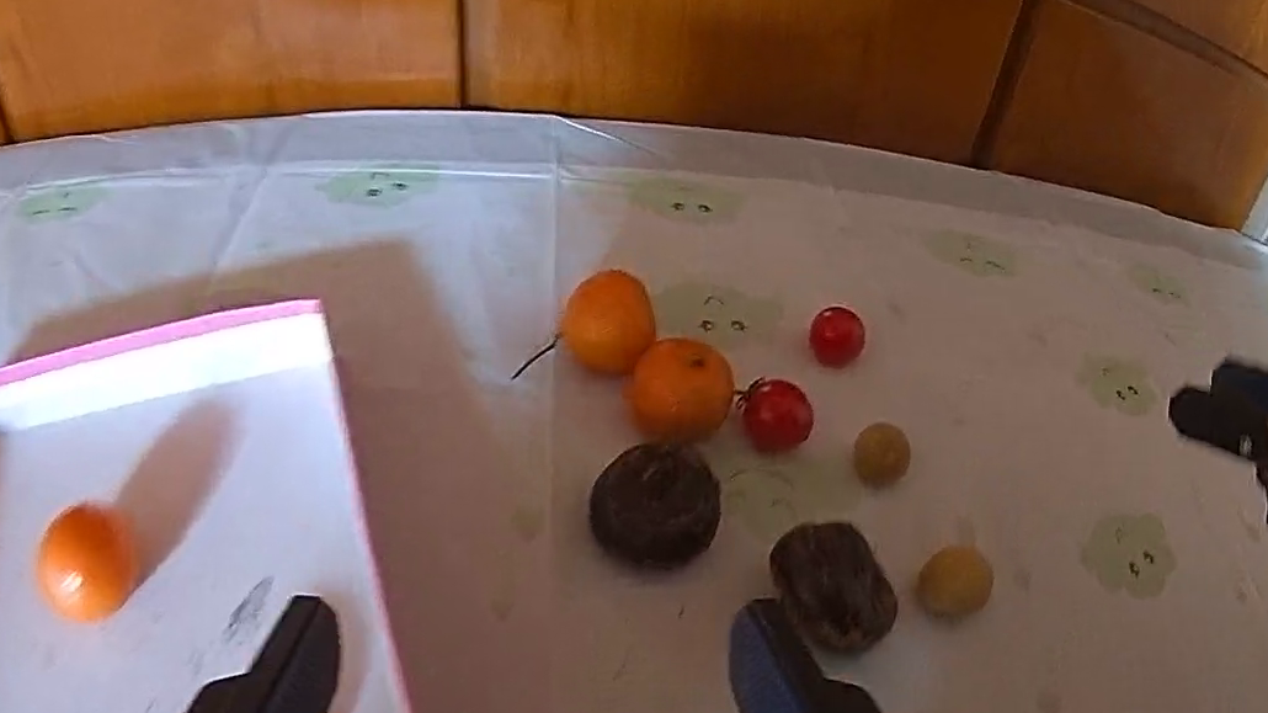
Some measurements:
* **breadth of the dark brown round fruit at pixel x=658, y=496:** 42 mm
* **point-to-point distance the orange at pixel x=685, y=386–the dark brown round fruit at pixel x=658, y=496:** 47 mm
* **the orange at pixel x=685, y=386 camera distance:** 265 mm
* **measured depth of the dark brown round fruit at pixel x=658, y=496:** 238 mm
